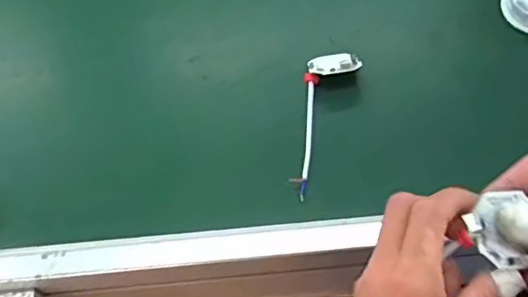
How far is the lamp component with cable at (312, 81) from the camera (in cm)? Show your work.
Endpoints: (359, 58), (298, 197)
True span ≈ 13.1 cm
Span in pixels = √((359 − 298)² + (197 − 58)²) = 152 px
Focal length ≈ 580 px
Distance = focal length × true span ÷ span in pixels = 580 × 13.1 ÷ 152 = 50.0 cm
